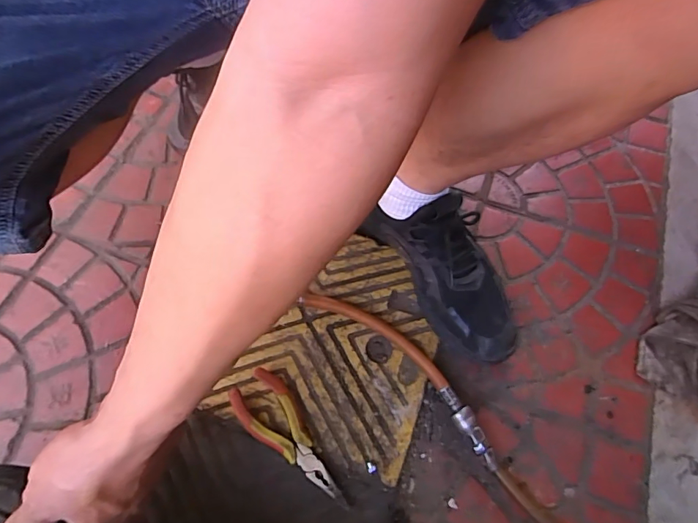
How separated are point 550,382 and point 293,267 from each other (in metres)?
0.427

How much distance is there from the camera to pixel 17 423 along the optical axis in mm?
524

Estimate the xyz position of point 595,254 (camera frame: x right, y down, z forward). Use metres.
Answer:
(0.336, -0.011, 0.577)

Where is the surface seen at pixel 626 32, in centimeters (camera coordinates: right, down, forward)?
(12.8, -10.6, 18.5)

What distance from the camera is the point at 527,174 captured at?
62.7 cm

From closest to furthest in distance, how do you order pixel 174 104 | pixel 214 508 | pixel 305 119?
pixel 305 119, pixel 214 508, pixel 174 104

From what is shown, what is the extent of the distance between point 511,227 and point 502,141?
313 mm

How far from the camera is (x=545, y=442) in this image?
1.609 feet

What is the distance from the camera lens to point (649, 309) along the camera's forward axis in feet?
1.742

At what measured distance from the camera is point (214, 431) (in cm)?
48.5

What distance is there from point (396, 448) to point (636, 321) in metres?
0.330

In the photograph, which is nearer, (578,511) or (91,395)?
(578,511)

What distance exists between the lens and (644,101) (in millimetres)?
213

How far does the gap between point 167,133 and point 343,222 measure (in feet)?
1.775

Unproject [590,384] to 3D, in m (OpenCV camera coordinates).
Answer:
(0.283, 0.142, 0.508)

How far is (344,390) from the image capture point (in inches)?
19.51

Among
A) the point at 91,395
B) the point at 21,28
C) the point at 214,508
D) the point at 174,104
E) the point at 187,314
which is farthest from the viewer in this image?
the point at 174,104

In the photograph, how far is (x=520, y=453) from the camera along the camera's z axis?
483 millimetres

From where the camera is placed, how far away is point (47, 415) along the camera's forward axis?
1.725ft

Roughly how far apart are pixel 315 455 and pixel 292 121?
367mm

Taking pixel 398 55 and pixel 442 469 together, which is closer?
pixel 398 55

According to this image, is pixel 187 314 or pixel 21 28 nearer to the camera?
pixel 187 314

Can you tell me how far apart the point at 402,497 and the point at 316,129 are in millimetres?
416
